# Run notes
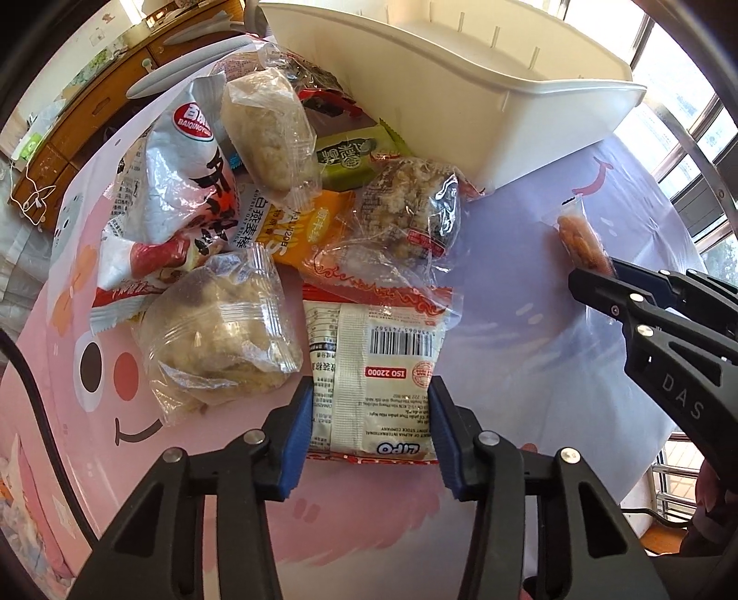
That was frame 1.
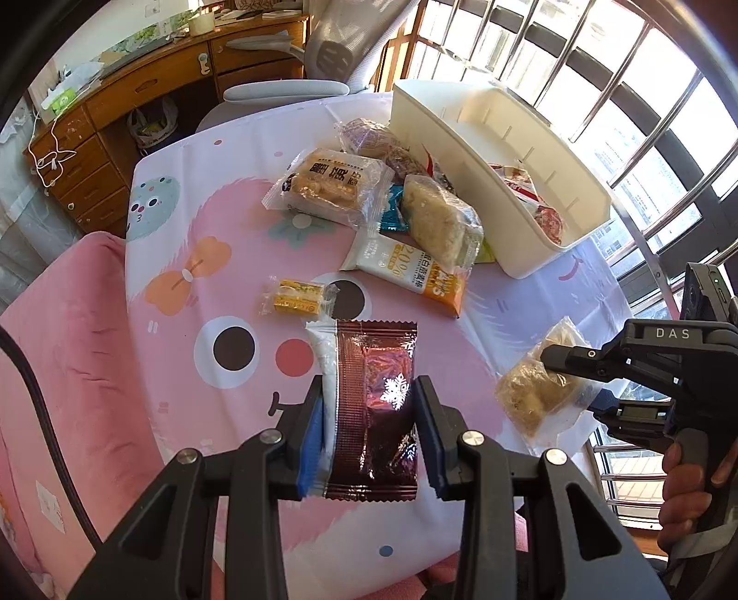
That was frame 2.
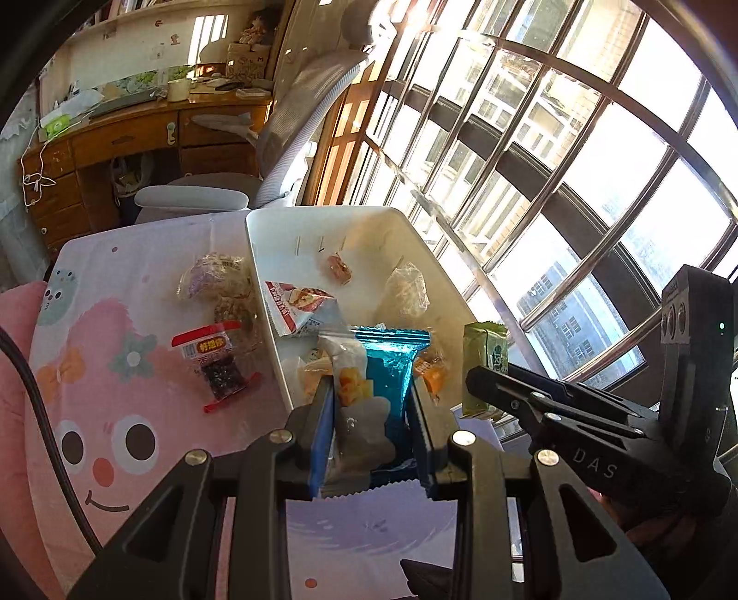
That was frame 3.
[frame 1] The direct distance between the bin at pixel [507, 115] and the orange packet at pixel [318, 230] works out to 3.9 in.
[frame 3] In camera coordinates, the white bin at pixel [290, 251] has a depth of 16.6 in.
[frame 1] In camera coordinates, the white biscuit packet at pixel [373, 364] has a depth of 4.5 in.
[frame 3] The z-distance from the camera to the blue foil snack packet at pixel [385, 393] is 4.1 in.
